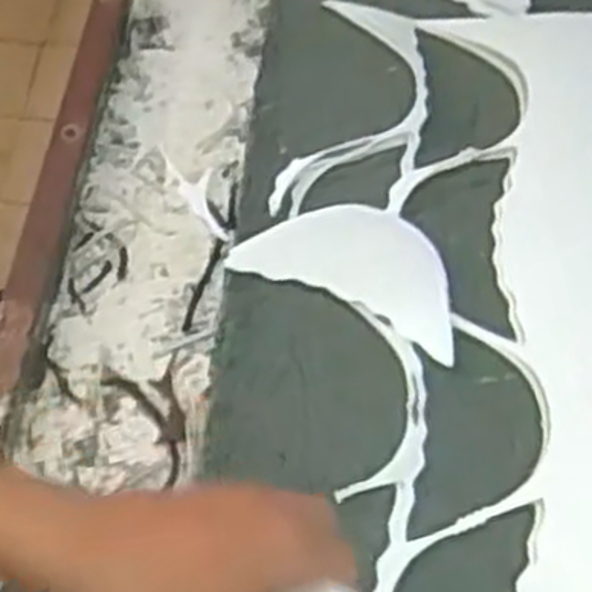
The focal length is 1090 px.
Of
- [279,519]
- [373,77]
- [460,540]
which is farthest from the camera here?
[373,77]

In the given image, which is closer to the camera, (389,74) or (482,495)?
(482,495)

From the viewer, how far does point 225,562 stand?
1.424 ft

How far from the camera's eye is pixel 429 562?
0.561 meters

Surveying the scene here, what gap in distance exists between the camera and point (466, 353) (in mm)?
625

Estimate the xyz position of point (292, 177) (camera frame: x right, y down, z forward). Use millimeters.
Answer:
(-2, -74, 677)

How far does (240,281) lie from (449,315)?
0.121 m

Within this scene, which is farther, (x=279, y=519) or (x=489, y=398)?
(x=489, y=398)

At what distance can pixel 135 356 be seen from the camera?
0.637m

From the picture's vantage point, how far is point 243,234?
663mm

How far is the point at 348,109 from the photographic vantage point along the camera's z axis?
700mm

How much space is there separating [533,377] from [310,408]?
124mm

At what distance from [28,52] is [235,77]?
1548mm

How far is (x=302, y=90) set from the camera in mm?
710

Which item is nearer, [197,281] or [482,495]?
[482,495]

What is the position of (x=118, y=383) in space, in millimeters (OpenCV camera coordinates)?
(-102, 50, 627)

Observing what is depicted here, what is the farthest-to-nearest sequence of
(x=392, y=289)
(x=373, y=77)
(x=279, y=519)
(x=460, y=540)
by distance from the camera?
(x=373, y=77)
(x=392, y=289)
(x=460, y=540)
(x=279, y=519)

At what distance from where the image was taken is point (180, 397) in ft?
2.044

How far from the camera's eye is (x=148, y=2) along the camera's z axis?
0.787m

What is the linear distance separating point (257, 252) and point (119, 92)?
0.585ft

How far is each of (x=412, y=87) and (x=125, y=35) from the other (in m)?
0.209

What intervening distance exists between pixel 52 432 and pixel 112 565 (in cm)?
20.4

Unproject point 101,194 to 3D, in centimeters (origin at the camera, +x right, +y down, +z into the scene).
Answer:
(-12.6, -6.6, 70.0)
